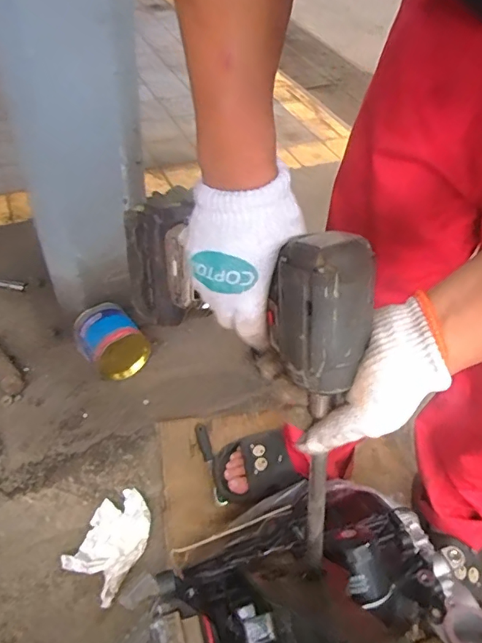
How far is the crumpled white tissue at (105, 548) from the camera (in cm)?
80.4
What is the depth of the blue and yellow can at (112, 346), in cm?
98.2
